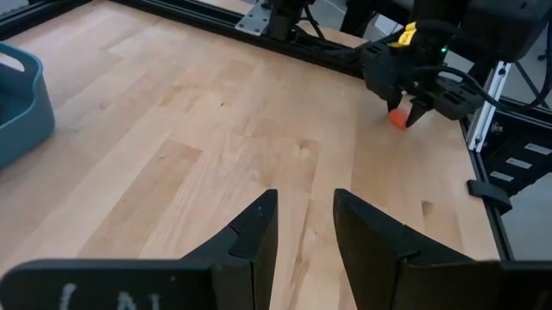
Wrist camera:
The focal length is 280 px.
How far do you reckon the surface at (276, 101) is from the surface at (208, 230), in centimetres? 23.3 cm
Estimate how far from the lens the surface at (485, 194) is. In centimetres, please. 37.5 cm
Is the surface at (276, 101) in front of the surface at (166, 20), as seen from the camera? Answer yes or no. yes
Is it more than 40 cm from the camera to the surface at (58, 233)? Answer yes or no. no
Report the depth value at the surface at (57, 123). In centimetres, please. 32.8 cm
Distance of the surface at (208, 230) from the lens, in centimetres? 27.8 cm
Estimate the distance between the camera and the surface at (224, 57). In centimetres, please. 48.7 cm
